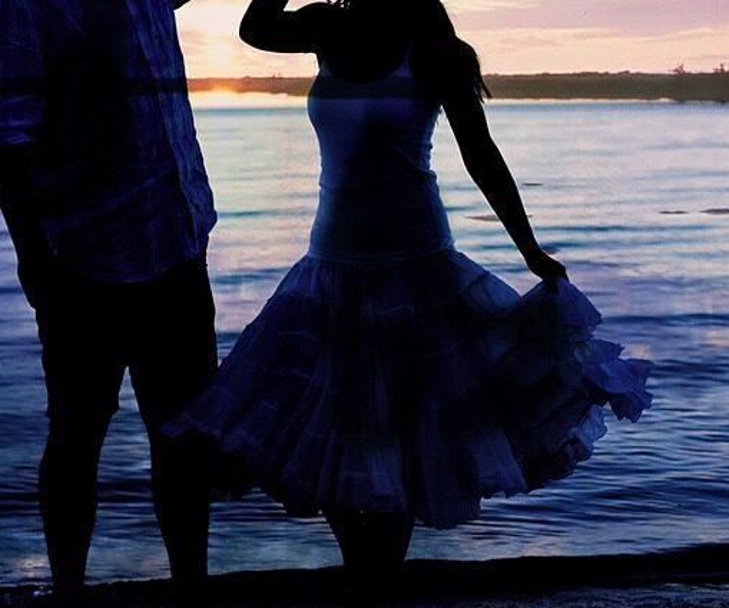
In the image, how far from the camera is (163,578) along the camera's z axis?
5.41 meters

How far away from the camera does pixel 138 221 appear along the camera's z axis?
3642mm

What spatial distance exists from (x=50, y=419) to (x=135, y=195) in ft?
2.48

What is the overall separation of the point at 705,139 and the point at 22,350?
57.7 meters

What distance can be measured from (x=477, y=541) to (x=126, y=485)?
215 centimetres

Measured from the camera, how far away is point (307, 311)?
12.6 ft

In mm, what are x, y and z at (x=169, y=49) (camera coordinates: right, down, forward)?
(-625, -819, 3796)

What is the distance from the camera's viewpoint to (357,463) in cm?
374

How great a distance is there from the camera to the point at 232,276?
1695cm

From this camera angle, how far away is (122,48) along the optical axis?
11.8 ft

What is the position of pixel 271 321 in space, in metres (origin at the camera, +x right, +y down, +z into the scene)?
(-0.30, 0.06, 3.85)

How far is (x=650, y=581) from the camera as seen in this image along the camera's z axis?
17.9ft

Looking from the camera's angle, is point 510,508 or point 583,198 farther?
point 583,198

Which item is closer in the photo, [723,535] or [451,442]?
[451,442]

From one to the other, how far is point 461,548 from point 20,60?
10.9 feet

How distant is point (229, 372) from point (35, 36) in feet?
3.96

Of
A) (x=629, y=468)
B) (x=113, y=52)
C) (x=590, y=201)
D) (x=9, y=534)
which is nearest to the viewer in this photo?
(x=113, y=52)

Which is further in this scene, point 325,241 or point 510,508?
point 510,508

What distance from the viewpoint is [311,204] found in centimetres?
2876

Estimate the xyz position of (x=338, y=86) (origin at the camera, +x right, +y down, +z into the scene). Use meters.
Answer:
(-0.08, -0.67, 3.71)

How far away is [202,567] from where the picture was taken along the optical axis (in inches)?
161

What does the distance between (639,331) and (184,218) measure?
30.4ft

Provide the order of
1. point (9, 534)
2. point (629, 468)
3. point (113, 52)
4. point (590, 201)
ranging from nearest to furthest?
point (113, 52), point (9, 534), point (629, 468), point (590, 201)
